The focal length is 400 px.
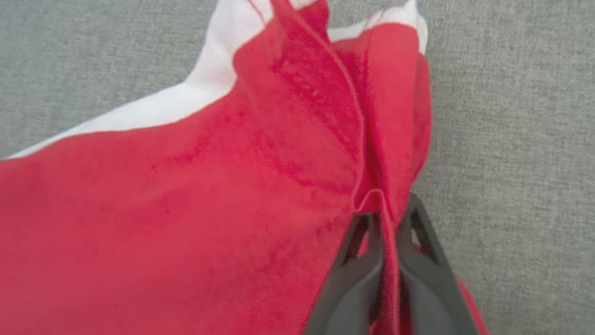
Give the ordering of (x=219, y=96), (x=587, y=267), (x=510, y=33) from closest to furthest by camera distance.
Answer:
(x=587, y=267), (x=510, y=33), (x=219, y=96)

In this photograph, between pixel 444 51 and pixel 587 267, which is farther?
pixel 444 51

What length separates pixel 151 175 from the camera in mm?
168

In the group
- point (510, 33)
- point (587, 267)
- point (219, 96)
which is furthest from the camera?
point (219, 96)

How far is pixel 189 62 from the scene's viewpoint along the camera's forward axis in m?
0.179

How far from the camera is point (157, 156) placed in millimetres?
169

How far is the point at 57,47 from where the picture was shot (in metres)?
0.207

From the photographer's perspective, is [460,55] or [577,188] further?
[460,55]

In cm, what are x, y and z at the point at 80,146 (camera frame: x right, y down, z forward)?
(-8.7, -0.8, 18.0)

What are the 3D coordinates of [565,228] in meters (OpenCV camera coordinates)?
(0.086, 0.020, 0.116)

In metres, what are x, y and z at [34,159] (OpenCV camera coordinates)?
(-0.107, -0.003, 0.185)

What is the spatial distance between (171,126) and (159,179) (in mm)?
22

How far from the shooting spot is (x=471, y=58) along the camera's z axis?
0.138 metres

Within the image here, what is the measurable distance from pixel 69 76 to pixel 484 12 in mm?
182

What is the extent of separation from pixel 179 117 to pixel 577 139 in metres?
0.148

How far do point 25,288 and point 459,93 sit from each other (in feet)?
0.605

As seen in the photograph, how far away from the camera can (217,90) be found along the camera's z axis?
16.4 cm

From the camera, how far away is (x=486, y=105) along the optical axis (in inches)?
5.20

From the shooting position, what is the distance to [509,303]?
11.8 centimetres

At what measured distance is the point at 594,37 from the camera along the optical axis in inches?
4.88

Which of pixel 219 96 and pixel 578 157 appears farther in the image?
pixel 219 96

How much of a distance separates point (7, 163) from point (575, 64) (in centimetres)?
22.8

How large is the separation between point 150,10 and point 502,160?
0.540 feet
